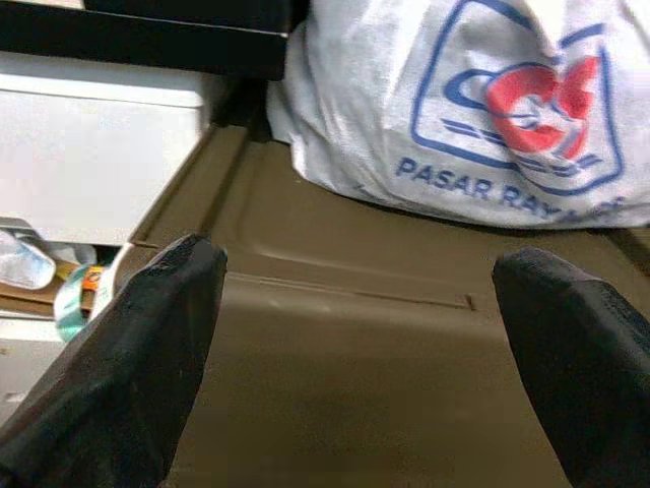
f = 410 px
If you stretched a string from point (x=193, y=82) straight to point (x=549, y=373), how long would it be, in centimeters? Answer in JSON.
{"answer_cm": 31}
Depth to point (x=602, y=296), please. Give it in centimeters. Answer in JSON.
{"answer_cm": 7}
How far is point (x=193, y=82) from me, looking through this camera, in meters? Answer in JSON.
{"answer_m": 0.31}
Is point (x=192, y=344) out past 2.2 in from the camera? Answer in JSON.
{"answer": true}
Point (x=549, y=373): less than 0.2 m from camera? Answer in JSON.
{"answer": true}
